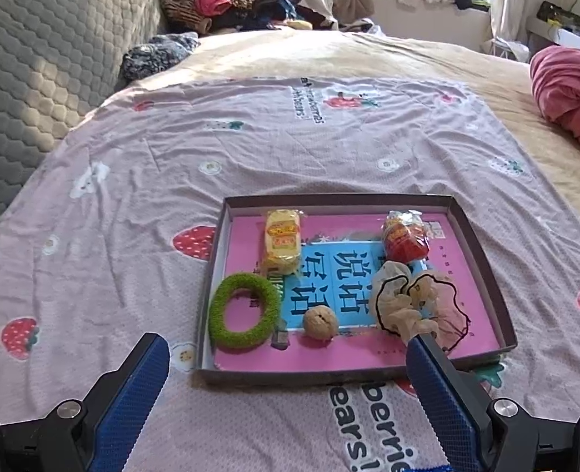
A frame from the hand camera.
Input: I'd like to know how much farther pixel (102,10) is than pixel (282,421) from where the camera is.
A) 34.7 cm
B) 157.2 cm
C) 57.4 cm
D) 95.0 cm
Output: C) 57.4 cm
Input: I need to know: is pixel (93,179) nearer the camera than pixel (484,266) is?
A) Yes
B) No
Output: B) No
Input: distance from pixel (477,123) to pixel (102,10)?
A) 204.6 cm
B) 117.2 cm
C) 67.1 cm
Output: B) 117.2 cm
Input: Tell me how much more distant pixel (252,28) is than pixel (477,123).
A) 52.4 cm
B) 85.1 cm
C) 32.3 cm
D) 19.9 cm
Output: B) 85.1 cm
